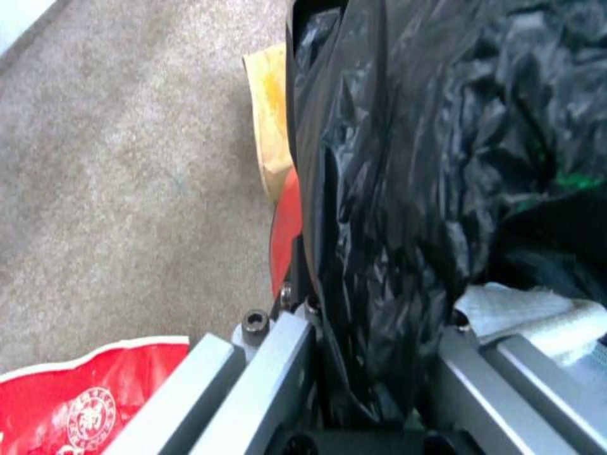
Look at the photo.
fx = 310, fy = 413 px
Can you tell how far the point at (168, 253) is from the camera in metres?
0.356 meters
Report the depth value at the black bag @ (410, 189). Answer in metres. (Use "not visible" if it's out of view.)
0.066 meters
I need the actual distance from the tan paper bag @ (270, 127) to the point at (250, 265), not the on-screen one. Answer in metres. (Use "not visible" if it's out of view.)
0.126 meters
